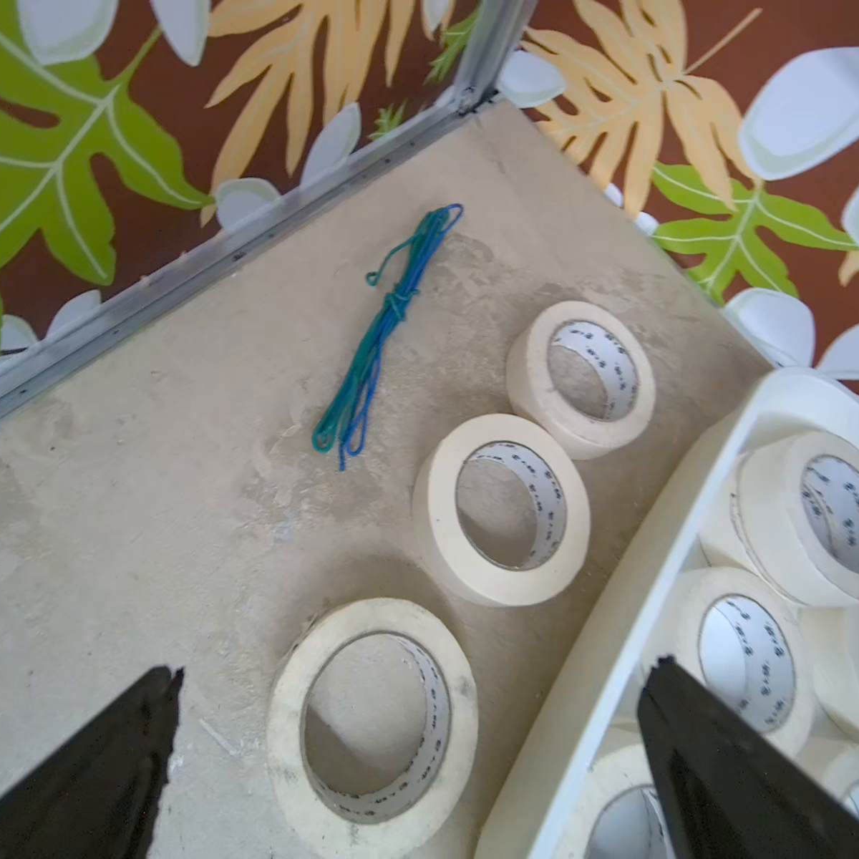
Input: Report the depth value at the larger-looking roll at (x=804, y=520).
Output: 329 mm
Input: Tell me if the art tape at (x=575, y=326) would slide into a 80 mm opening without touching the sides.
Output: no
